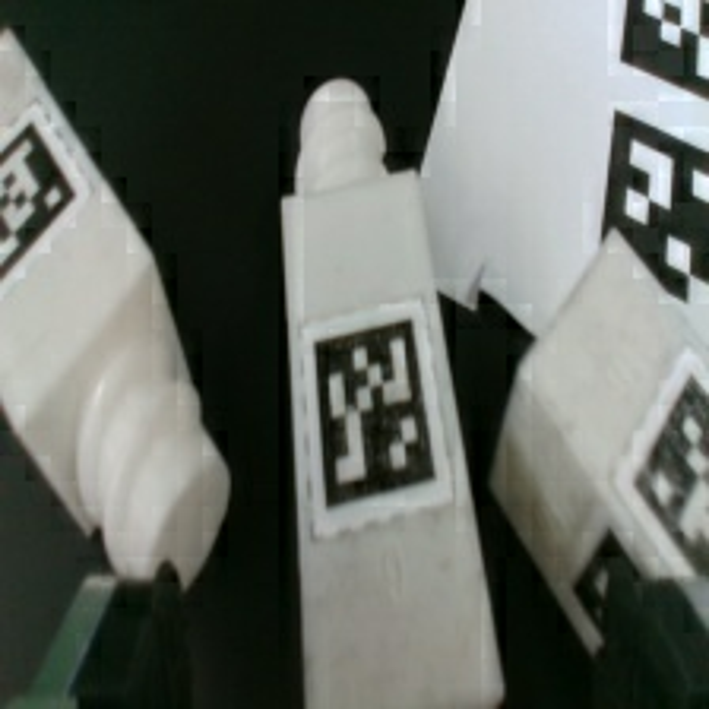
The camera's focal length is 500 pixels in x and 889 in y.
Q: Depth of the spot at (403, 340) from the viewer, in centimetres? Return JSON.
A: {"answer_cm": 9.7}
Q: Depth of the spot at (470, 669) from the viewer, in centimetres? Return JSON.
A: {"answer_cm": 7.7}
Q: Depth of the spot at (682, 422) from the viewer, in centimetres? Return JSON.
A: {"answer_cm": 9.1}
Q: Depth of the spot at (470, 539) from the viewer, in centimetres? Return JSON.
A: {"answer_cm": 8.4}
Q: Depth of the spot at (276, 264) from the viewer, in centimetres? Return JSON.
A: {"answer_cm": 14.1}
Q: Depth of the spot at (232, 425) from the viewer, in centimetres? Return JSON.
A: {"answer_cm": 12.5}
